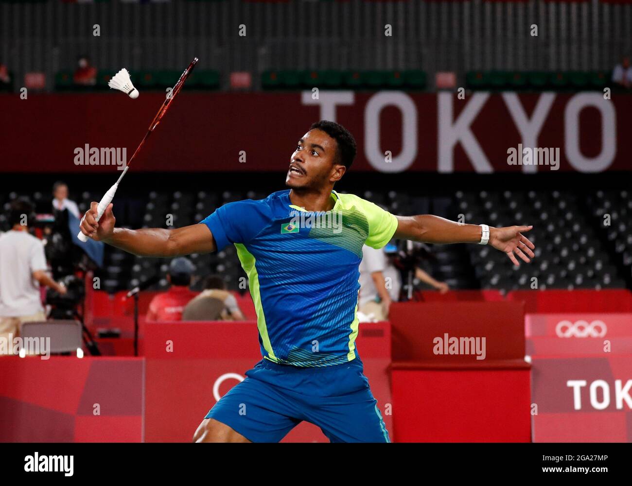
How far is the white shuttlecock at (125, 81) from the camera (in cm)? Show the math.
Edge pixels: (121, 69), (136, 98)
Real span ≈ 12.3 cm
Span in pixels = √((136 − 121)² + (98 − 69)²) = 33 px
Focal length ≈ 850 px
Depth = focal length × real span ÷ span in pixels = 850 × 12.3 ÷ 33 = 316.8 cm
